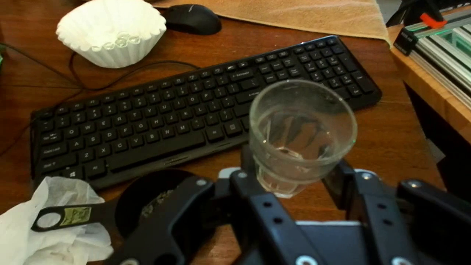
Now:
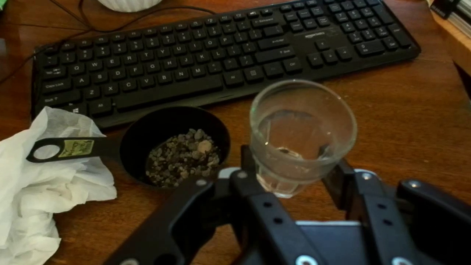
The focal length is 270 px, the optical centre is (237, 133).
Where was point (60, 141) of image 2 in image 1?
[61, 209]
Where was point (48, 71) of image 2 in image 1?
[45, 137]
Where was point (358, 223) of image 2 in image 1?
on the gripper
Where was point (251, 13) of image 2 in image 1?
[228, 67]
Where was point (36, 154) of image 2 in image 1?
[39, 222]
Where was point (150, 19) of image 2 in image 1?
[137, 74]
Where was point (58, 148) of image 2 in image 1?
[59, 216]
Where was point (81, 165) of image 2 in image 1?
[80, 229]
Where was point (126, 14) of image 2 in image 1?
[114, 70]
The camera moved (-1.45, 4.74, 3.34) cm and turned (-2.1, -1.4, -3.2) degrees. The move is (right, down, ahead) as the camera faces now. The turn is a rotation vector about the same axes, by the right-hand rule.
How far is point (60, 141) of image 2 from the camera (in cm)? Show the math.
Same point in image 1: (61, 209)
Lens distortion: small
Without the rotation = (61, 209) rotated by (2.1, 1.4, 3.2) degrees = (68, 188)
Parallax in y = 188 - 141 = 47 px
Pixels from centre = 188 - 133 = 55 px
Depth = (focal length * move down - pixels from centre * move ahead) / parallax = (270 * 4.74 - 55 * 3.34) / 47 = (1279.8 - 183.7) / 47 = 1096.1 / 47 = 23.3 cm
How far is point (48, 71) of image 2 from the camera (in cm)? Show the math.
Same point in image 1: (45, 137)
Lens distortion: small
Without the rotation = (45, 137) rotated by (2.1, 1.4, 3.2) degrees = (55, 117)
Parallax in y = 117 - 71 = 46 px
Pixels from centre = 117 - 133 = -16 px
Depth = (focal length * move down - pixels from centre * move ahead) / parallax = (270 * 4.74 - (-16) * 3.34) / 46 = (1279.8 - (-53.44)) / 46 = 1333.24 / 46 = 29.0 cm
